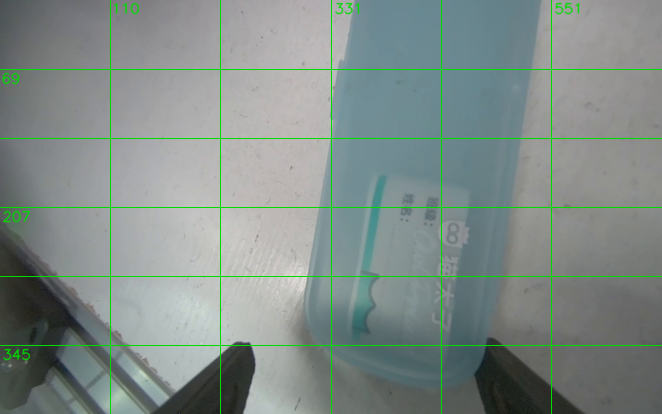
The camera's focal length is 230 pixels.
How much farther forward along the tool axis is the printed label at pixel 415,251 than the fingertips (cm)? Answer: approx. 2.3 centimetres
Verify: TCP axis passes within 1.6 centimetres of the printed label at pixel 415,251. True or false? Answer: false
